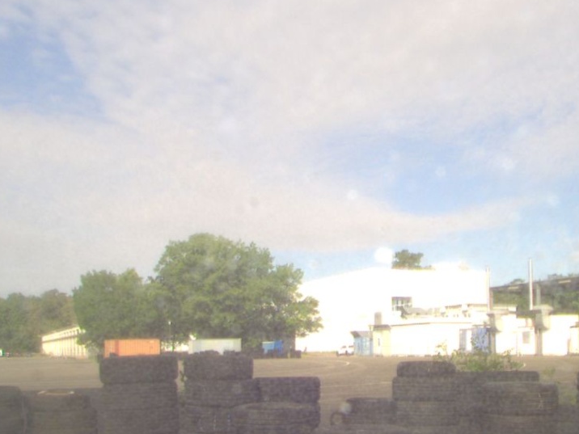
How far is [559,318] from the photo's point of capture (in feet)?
239

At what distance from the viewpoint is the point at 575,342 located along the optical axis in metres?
70.5

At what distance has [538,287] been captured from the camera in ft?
249

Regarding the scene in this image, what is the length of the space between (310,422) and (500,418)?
7.01 feet

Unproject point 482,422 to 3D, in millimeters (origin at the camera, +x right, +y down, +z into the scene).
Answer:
(1819, 1846, 7235)

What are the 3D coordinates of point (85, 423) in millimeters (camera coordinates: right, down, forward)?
(-1697, 1647, 6510)

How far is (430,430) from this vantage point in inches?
280

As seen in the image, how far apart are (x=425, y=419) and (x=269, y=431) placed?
228 cm

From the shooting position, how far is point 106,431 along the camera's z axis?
6.68 m

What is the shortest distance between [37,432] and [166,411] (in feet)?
3.47

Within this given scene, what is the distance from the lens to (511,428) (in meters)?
6.69

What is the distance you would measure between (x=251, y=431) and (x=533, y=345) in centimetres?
7539

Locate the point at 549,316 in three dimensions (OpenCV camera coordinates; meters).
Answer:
(24.75, 9.04, 74.10)

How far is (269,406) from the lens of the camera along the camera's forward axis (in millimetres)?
5909

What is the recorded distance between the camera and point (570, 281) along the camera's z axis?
71.7 meters

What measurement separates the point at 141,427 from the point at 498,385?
327 centimetres

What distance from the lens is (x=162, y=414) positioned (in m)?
6.62

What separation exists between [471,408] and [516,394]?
1332 millimetres
